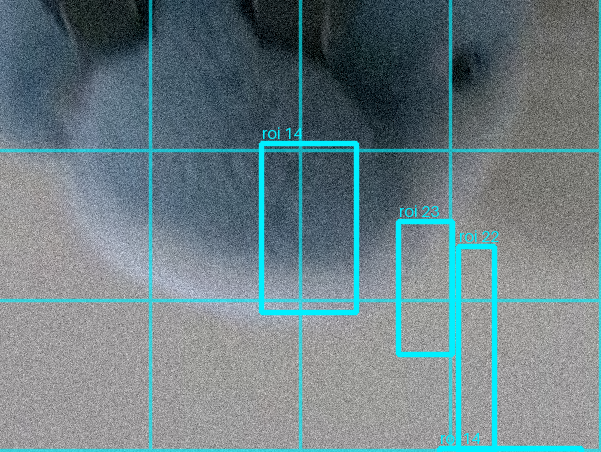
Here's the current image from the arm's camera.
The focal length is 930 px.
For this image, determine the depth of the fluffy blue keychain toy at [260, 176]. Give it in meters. 0.08
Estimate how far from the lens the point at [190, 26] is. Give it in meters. 0.08
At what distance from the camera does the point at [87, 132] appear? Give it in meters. 0.09
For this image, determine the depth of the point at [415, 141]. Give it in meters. 0.09
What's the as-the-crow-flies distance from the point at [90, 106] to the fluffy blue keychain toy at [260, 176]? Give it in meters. 0.02
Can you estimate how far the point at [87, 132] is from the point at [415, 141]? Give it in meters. 0.03
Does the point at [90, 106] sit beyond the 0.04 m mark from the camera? Yes
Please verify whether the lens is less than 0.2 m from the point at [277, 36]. Yes
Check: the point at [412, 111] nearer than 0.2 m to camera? Yes
